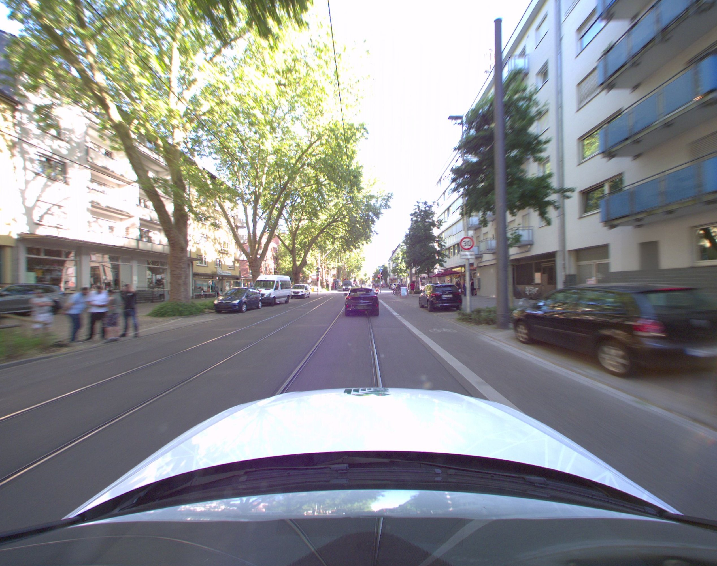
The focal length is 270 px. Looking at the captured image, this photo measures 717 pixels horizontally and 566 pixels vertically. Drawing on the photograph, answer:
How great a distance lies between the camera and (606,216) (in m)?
10.8

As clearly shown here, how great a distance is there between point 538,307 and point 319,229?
133ft

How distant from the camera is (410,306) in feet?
63.4

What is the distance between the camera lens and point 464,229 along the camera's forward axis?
27.1 m

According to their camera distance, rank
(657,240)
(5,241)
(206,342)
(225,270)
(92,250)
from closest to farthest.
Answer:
1. (206,342)
2. (657,240)
3. (5,241)
4. (92,250)
5. (225,270)

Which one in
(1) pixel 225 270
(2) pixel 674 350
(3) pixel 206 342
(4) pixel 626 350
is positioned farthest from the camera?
(1) pixel 225 270

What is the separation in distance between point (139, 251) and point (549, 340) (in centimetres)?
2915

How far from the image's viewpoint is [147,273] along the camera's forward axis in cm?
2668

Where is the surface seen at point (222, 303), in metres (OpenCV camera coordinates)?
(-8.16, 1.24, 16.55)

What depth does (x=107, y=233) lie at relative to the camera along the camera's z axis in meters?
23.9

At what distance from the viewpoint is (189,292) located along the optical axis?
1584cm

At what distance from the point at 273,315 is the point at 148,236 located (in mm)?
22751

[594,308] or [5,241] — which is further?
[5,241]

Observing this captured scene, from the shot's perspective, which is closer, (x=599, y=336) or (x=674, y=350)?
(x=674, y=350)

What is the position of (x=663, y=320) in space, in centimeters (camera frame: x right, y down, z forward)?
(449, 55, 398)

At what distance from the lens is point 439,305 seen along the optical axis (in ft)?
48.0

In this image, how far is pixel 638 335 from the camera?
160 inches

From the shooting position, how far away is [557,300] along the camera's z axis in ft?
18.9

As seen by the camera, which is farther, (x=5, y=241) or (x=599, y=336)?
(x=5, y=241)

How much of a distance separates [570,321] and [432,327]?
4662mm

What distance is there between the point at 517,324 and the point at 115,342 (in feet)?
38.6

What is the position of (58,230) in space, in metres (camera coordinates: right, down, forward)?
(-20.55, -3.53, 19.11)

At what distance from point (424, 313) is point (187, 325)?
11198mm
